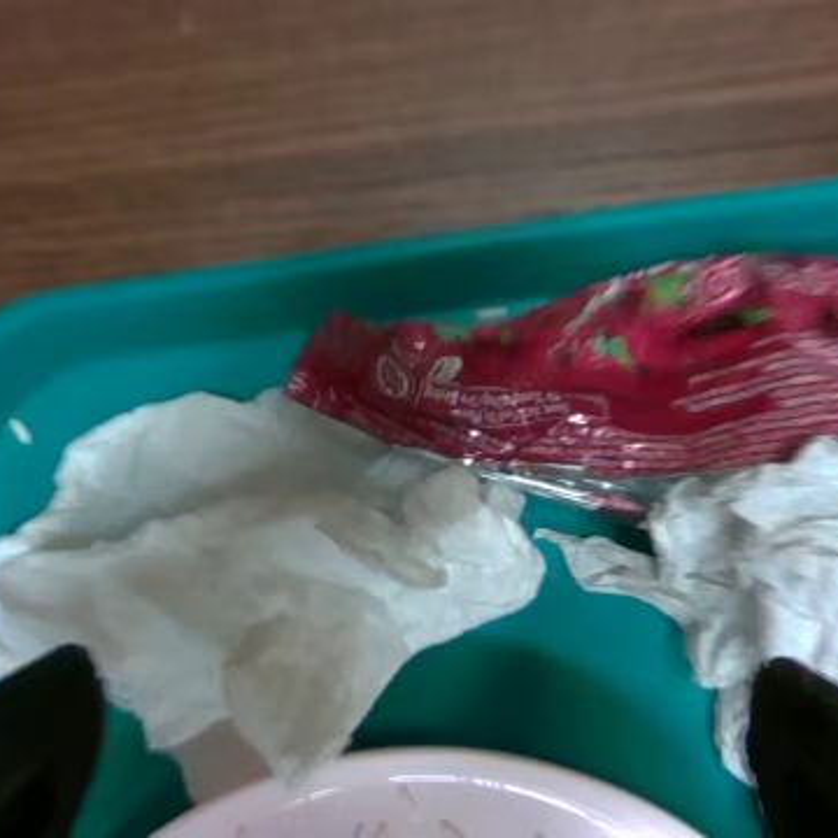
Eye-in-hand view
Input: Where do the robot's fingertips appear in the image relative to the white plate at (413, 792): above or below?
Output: Above.
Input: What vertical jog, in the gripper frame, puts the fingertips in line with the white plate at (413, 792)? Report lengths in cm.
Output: Down 7.3 cm.
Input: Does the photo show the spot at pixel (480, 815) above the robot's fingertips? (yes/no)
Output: No.
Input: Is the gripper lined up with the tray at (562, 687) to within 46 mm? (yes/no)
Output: No.
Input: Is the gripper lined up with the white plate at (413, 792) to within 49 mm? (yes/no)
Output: No.
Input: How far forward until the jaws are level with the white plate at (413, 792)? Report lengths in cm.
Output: 4.1 cm.
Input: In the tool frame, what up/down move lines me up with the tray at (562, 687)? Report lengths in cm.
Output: Down 5.7 cm.
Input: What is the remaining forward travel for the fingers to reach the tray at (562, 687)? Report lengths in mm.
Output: 56 mm.
